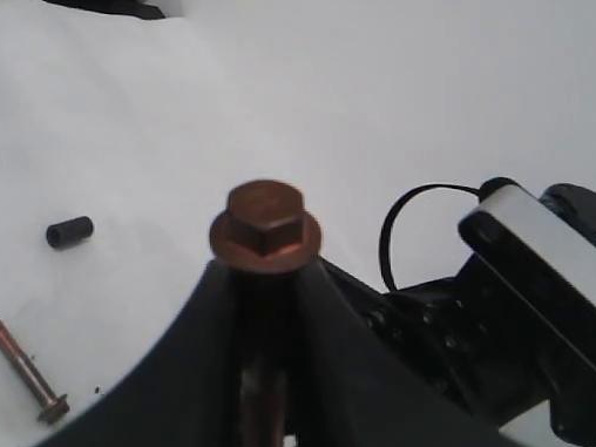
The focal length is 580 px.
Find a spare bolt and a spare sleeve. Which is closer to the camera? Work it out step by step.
Spare bolt: pixel (26, 368), depth ≈ 34.8 cm
Spare sleeve: pixel (69, 232), depth ≈ 43.4 cm
Comparison: 34.8 < 43.4
Closer: spare bolt
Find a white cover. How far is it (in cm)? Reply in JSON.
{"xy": [372, 63], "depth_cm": 74.9}
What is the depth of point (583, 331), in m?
0.20
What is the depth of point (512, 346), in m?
0.23
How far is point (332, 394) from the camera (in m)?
0.07
